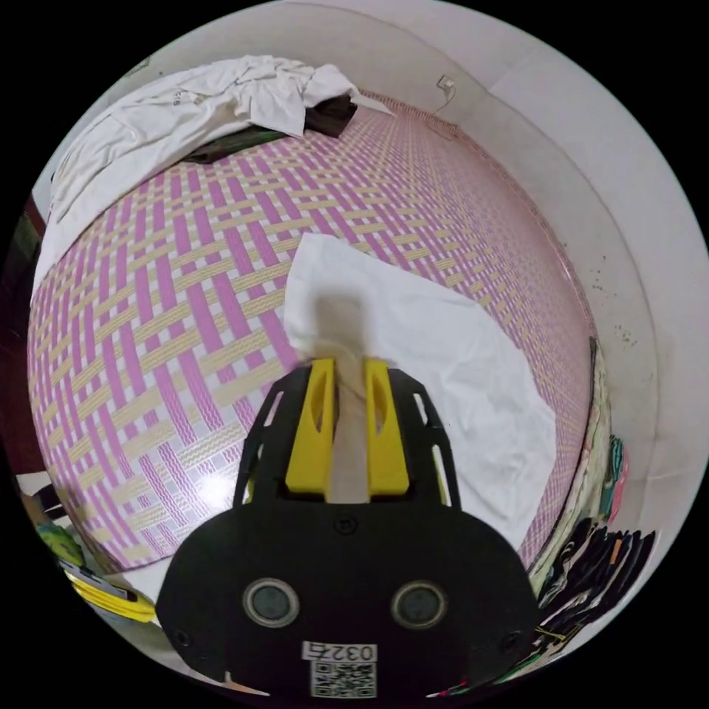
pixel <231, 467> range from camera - 0.136 meters
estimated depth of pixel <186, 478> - 0.119 meters
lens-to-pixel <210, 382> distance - 0.146 meters
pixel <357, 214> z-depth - 0.242 meters
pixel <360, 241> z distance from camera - 0.233 meters
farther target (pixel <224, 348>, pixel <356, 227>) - pixel <356, 227>
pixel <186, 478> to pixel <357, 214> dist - 0.347 meters
